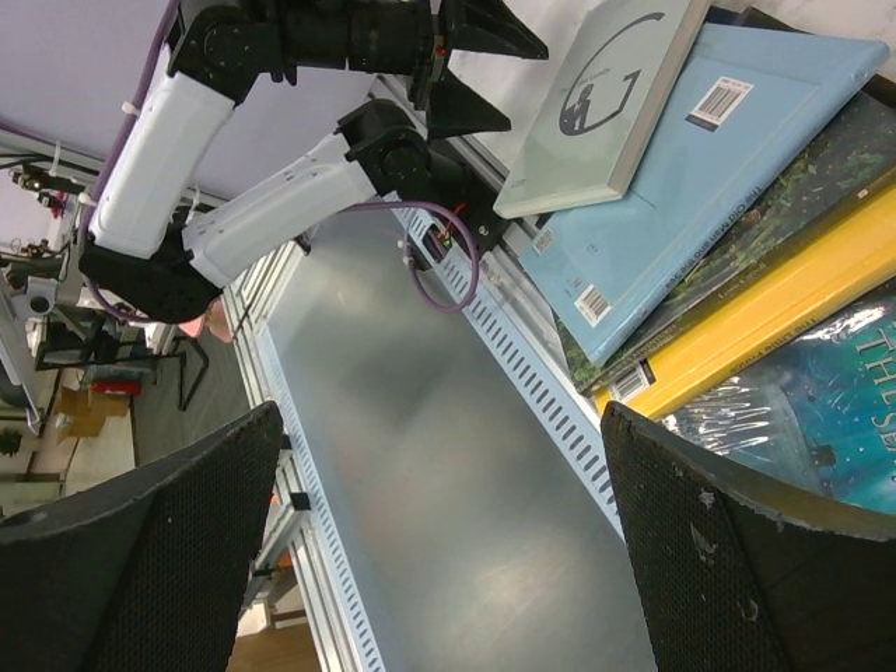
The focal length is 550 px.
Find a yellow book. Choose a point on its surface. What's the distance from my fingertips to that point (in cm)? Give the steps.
Where the fingertips would meet: at (438, 413), depth ≈ 14.9 cm
Yellow book: at (850, 259), depth ≈ 26.9 cm
Ahead = object depth - fingertip depth = 26.9 - 14.9 = 12.0 cm
Right of the fingertips ≈ 20.4 cm
Down from the fingertips ≈ -5.9 cm
Total distance = sqrt(ahead^2 + right^2 + down^2) = sqrt(12.0^2 + 20.4^2 + (-5.9)^2) = 24.4 cm
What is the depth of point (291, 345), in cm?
89.9
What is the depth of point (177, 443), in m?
4.054
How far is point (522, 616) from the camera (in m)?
0.480
